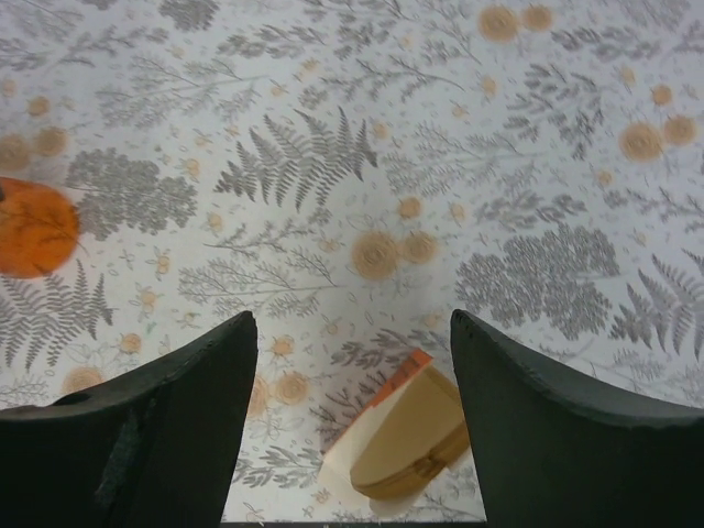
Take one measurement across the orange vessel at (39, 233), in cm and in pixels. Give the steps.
Physical size ≈ 8.8 cm
Edges: (39, 184), (39, 275)
Size in pixels = 275 - 184 = 91 px
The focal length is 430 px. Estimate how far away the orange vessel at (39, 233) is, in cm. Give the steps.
Depth = focal length * physical size / size in pixels = 430 * 8.8 / 91 = 41.6 cm
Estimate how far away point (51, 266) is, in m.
0.400
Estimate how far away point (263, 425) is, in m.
0.384
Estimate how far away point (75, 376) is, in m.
0.389
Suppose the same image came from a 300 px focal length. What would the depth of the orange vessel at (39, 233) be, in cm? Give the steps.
Depth = focal length * physical size / size in pixels = 300 * 8.8 / 91 = 29.0 cm
